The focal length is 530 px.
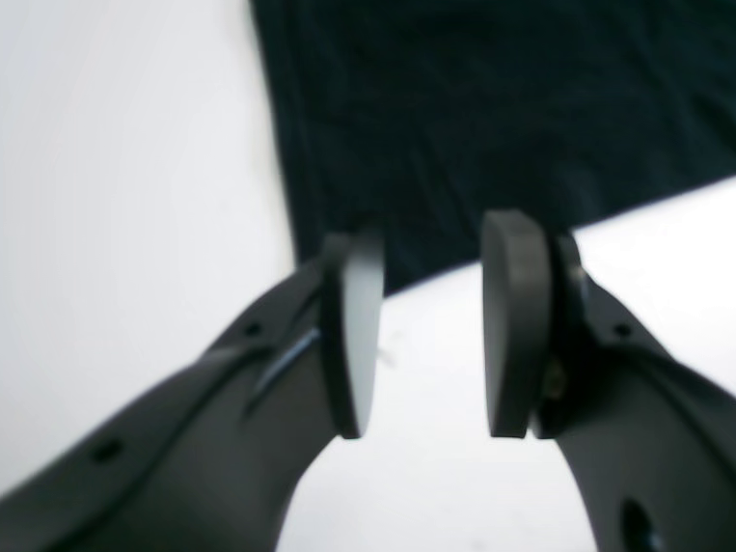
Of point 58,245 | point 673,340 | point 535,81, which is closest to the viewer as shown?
point 673,340

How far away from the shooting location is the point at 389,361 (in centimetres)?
23.6

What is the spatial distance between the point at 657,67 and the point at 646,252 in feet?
0.32

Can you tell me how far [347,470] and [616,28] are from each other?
0.25 m

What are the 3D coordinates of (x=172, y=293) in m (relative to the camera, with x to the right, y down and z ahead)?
(-0.100, 0.009, 0.292)

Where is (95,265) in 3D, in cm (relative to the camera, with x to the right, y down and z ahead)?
(-15.0, -0.6, 31.8)

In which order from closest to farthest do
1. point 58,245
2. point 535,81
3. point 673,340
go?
point 673,340 → point 535,81 → point 58,245

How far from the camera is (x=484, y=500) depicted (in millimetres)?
203

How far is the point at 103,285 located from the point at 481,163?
0.22 m

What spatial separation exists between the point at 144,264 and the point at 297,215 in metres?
0.09

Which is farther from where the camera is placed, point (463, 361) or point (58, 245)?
point (58, 245)

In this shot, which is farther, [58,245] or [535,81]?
[58,245]

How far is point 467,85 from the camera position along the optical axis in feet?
0.88

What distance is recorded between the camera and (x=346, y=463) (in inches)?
8.99

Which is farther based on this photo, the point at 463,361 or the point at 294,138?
the point at 294,138

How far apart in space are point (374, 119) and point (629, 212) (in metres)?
0.14

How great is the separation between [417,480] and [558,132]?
0.567 ft

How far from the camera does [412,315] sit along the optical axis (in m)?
0.24

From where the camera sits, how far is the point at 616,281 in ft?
0.70

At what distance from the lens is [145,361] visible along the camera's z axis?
0.934 feet

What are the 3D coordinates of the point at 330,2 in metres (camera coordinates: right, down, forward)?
(-0.021, -0.163, 0.319)

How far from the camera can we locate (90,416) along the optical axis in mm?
287

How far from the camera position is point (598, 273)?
0.715 feet
